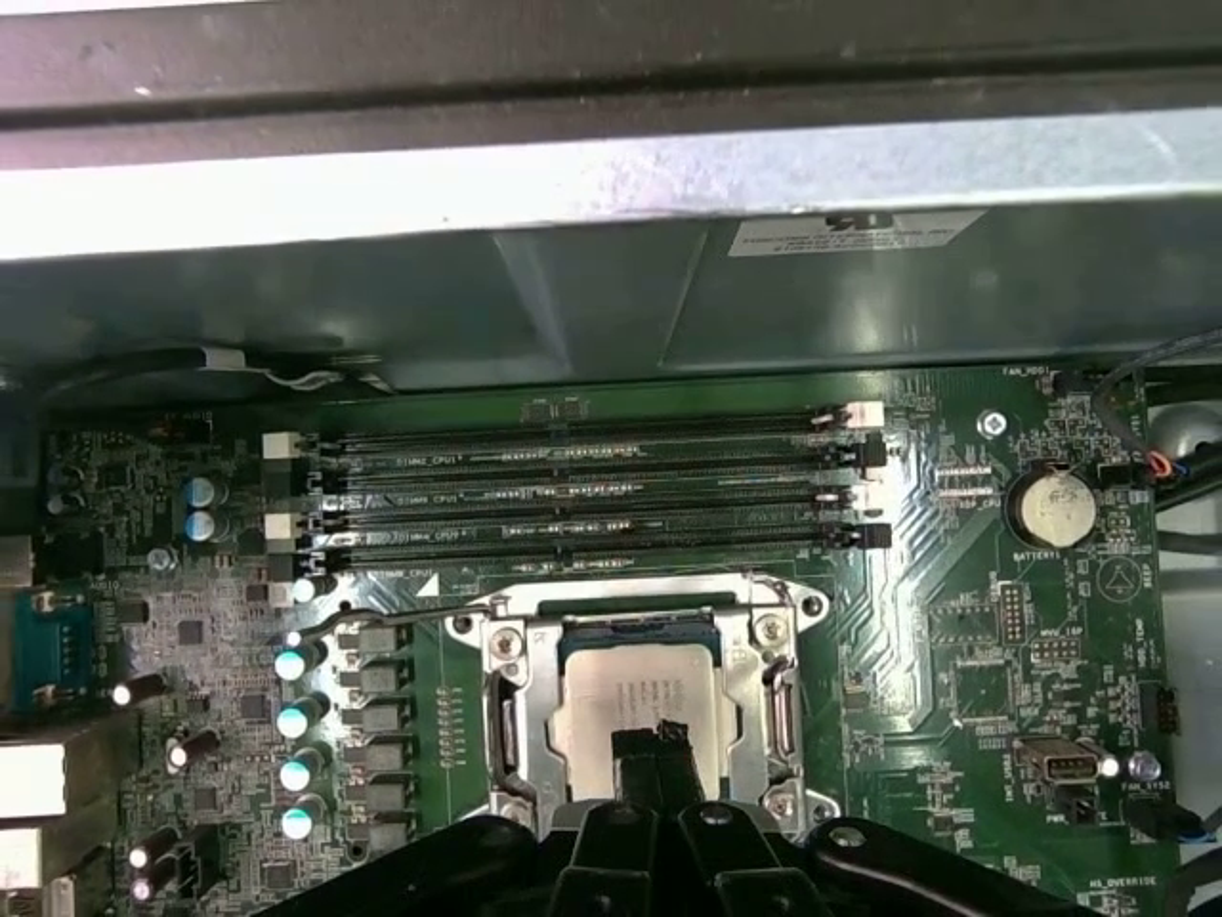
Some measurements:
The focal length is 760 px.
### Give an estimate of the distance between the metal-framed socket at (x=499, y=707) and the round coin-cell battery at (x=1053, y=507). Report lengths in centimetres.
15.6cm.

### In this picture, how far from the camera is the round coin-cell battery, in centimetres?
19.9cm.

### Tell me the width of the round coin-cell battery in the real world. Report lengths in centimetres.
2.2cm.

